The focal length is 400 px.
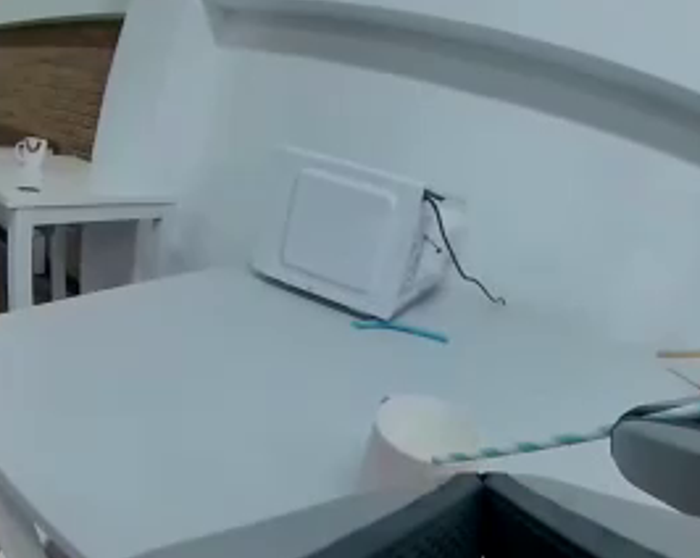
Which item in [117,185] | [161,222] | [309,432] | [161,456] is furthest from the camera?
[117,185]

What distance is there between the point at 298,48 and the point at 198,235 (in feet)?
2.554

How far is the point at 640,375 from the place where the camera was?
696 mm

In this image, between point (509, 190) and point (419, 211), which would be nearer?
point (419, 211)

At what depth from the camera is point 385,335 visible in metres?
0.653

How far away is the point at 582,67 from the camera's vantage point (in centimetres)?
90.0

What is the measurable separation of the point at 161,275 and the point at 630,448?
1566 millimetres

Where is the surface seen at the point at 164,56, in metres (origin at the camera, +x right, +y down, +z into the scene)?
(-0.709, -0.785, 1.370)

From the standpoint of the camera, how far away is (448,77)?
1118 mm

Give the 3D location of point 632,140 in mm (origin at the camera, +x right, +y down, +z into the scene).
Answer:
(778, -411, 901)

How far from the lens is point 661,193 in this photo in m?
0.879

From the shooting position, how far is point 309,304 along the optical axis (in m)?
0.717

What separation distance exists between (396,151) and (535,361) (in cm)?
80.6

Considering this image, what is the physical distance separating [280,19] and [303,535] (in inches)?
64.37

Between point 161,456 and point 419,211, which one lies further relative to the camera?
point 419,211

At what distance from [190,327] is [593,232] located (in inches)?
39.99

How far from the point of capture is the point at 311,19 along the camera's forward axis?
1299 millimetres

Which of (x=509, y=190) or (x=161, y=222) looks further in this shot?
(x=161, y=222)

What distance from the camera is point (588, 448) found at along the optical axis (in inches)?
16.25

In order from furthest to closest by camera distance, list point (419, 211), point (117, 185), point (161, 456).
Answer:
point (117, 185) → point (419, 211) → point (161, 456)

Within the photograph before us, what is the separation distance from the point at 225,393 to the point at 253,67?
4.440 ft

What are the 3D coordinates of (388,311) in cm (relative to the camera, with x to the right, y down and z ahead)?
(6.3, 5.6, 67.5)

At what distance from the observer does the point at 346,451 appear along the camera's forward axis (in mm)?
367
